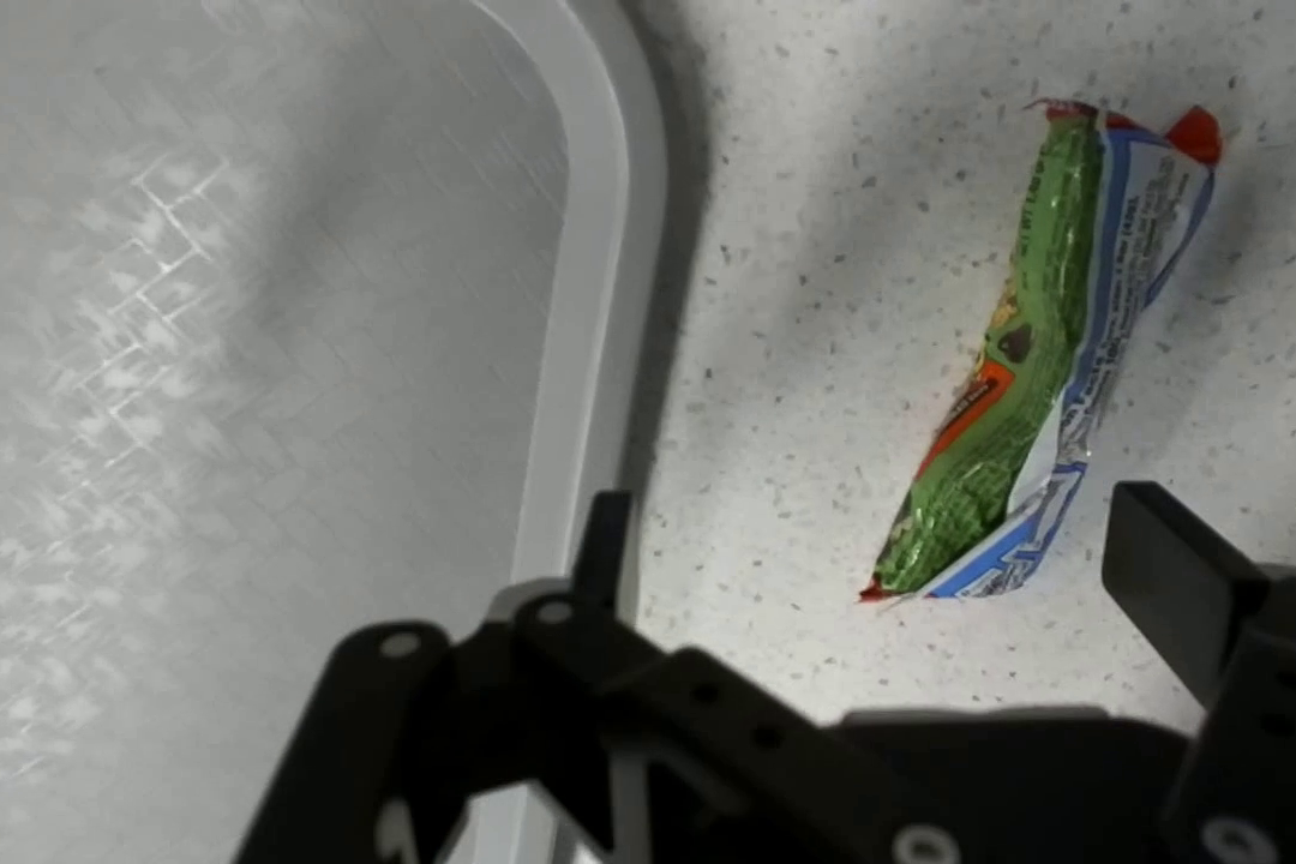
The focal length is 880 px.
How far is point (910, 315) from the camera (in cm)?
21.1
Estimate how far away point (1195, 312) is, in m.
0.218
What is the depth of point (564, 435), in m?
0.203
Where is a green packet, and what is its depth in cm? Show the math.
Position in the image: (1001, 472)
Endpoints: (962, 594), (1136, 126)
Size in the image = √((1136 - 962)² + (594 - 126)²) = 499 px
Physical size ≈ 10.8 cm
Depth = focal length × physical size / size in the image = 880 × 10.8 / 499 = 19.0 cm
